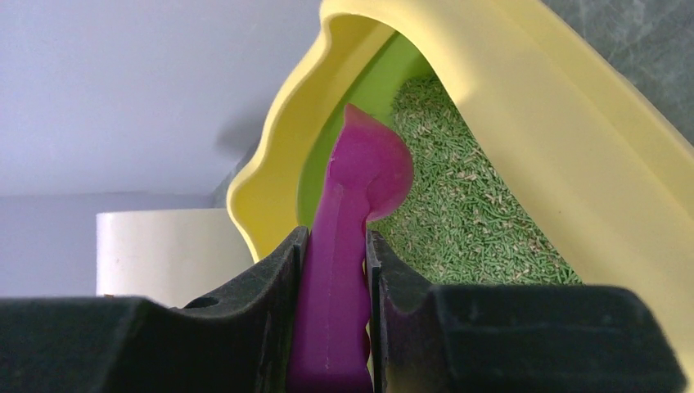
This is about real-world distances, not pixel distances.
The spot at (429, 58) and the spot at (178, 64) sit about 0.373m from each other.
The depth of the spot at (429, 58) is 0.146m.
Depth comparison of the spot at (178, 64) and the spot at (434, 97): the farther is the spot at (178, 64).
